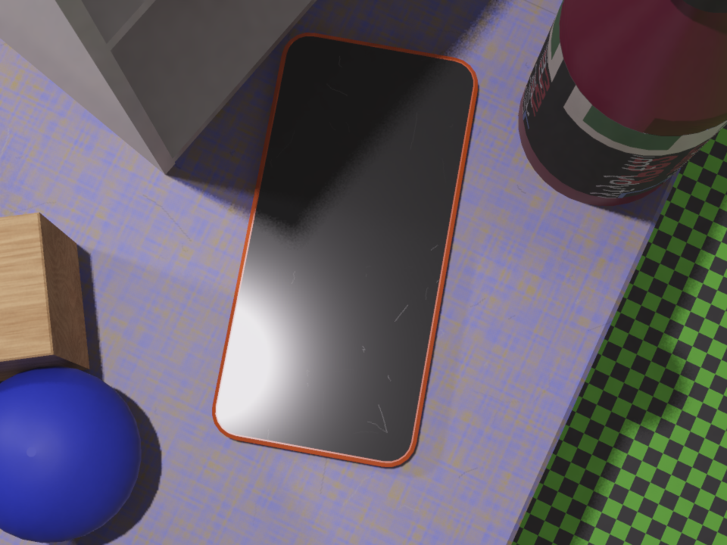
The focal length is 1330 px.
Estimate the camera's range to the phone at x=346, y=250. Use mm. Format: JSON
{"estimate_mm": 497}
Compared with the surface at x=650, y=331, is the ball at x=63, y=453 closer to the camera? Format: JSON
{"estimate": true}
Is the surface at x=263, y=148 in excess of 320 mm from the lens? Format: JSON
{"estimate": true}
